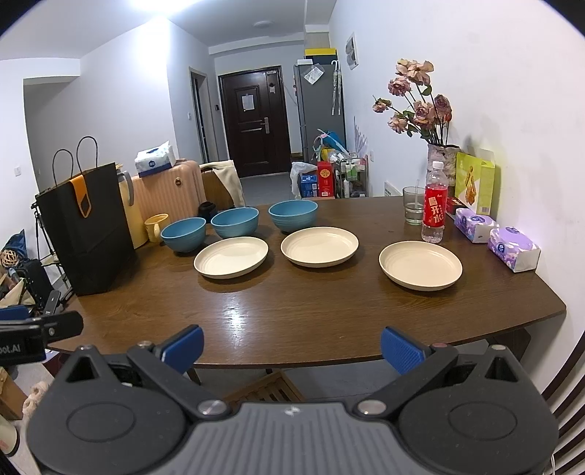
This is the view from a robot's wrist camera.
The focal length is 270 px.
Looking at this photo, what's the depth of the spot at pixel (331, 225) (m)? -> 0.834 meters
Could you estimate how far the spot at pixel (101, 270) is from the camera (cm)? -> 62.3 centimeters
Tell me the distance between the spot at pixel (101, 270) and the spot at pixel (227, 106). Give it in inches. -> 189.9 inches
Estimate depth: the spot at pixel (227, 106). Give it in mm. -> 4382 millimeters
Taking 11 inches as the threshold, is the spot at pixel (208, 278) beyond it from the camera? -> yes
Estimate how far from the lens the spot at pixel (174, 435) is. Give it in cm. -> 4.3 centimeters
